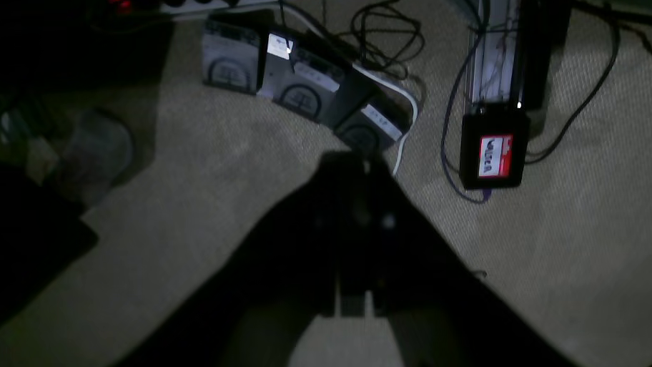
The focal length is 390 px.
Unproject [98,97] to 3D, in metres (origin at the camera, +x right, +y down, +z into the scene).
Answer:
(-0.397, -0.150, 0.708)

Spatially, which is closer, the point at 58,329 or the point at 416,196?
the point at 416,196

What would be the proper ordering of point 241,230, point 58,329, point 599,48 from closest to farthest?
point 599,48
point 241,230
point 58,329

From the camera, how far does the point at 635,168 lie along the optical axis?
2.295 feet

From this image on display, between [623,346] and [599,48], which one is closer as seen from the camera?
[599,48]

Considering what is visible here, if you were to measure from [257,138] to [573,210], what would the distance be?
0.643 metres

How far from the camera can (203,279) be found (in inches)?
35.19

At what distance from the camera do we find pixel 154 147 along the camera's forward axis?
2.453 ft

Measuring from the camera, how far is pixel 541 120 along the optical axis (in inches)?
26.74

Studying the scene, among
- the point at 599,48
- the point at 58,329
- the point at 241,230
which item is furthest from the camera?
the point at 58,329

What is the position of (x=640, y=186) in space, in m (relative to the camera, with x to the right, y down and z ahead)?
(0.613, 0.005, 0.715)

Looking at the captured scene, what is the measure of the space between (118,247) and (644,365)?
134.5cm

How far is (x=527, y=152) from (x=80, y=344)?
126.3cm

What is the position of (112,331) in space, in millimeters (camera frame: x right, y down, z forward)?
(-576, 402, 1071)

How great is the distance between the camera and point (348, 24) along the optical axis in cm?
61.9

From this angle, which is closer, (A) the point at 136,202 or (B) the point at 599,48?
(B) the point at 599,48

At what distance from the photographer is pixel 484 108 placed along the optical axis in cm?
58.1

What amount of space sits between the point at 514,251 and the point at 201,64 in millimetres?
731

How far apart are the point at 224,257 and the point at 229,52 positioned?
44.5cm

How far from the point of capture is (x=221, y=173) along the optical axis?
2.479ft

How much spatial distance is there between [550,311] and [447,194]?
43.6cm

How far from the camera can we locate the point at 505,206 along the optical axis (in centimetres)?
77.7

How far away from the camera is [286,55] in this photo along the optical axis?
2.020 feet
